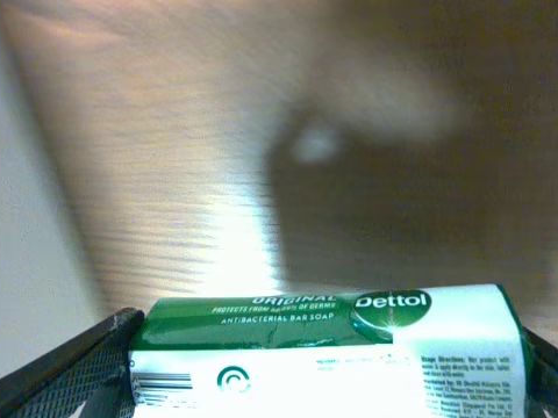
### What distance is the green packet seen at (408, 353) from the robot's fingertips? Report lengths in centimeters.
3.1

